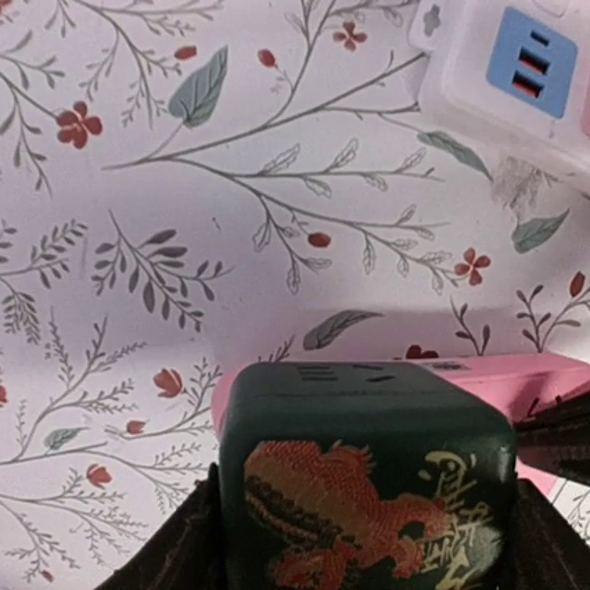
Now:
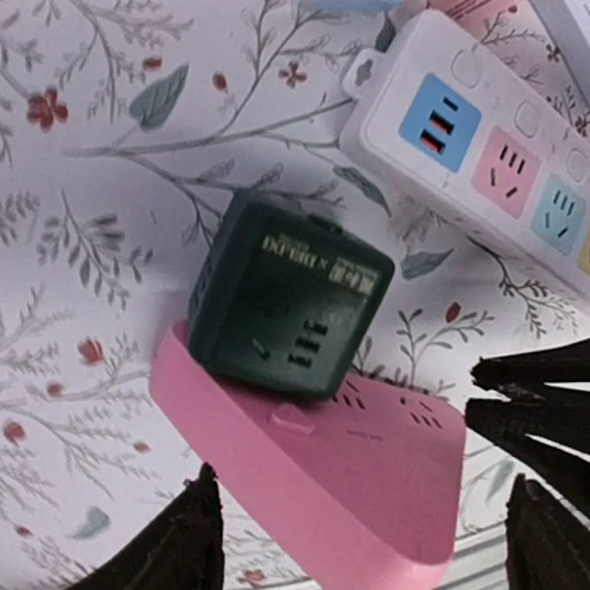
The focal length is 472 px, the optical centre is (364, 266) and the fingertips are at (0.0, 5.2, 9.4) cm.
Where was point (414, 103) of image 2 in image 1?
[498, 43]
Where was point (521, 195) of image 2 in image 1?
out of view
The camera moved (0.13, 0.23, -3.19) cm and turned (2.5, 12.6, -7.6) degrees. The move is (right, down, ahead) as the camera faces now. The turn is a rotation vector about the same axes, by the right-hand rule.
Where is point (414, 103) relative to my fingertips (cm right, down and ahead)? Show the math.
Match in image 1: (498, 43)
Lens distortion: too large to triangulate
Depth by eye ~ 19.1 cm
Right of the camera ~ 2.1 cm
Down from the camera ~ -6.9 cm
Offset = (right, down, depth) - fingertips = (2.1, -6.9, 19.1) - (0.0, 5.2, 9.4) = (2.1, -12.1, 9.7) cm
Would the fingertips close on that exact spot? no
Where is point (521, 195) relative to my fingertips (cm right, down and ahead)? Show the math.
Match in image 1: out of view, so can't triangulate
Depth by eye ~ 21.9 cm
Right of the camera ~ 7.6 cm
Down from the camera ~ -3.4 cm
Offset = (right, down, depth) - fingertips = (7.6, -3.4, 21.9) - (0.0, 5.2, 9.4) = (7.6, -8.6, 12.5) cm
Would the fingertips close on that exact spot? no
